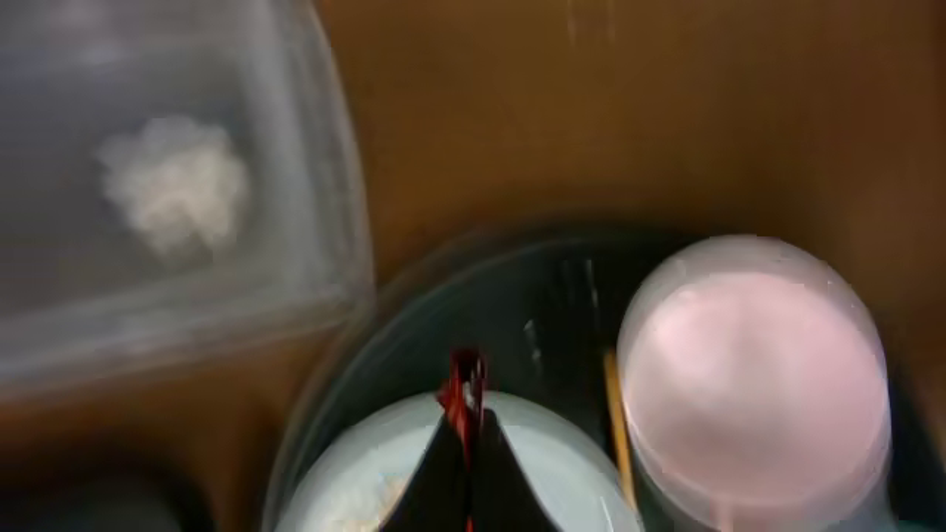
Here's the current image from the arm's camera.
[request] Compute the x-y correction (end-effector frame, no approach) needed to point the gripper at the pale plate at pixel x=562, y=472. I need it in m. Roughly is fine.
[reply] right 0.05 m, down 0.13 m
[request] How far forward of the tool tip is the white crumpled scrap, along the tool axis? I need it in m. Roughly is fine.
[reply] 0.19 m
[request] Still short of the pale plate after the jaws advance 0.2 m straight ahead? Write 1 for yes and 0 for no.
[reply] 0
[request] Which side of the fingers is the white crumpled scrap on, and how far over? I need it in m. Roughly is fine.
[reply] left 0.16 m
